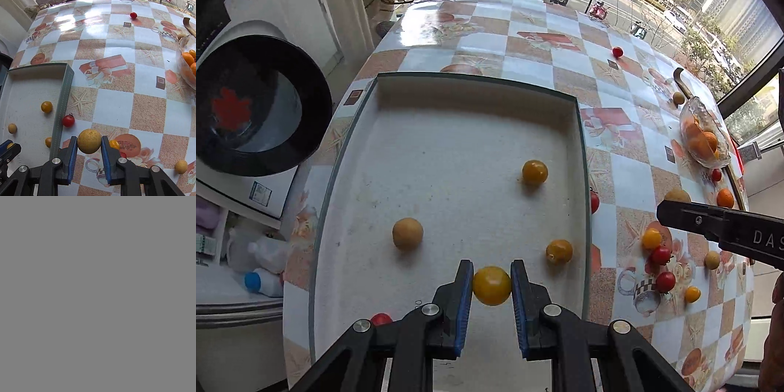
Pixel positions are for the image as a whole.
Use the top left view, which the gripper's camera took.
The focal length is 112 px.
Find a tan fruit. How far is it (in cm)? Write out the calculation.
Location: (89, 144)
Edges: (88, 154), (89, 128)
Span in the image = sqrt((89 - 88)^2 + (154 - 128)^2) = 26 px
Physical span ≈ 2.7 cm
Depth = focal length * physical span / span in the image = 112 * 2.7 / 26 = 11.6 cm
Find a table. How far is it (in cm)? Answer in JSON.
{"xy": [113, 111], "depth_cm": 19.2}
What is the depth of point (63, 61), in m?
0.236
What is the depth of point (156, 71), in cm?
18.0
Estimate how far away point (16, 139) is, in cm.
23.5
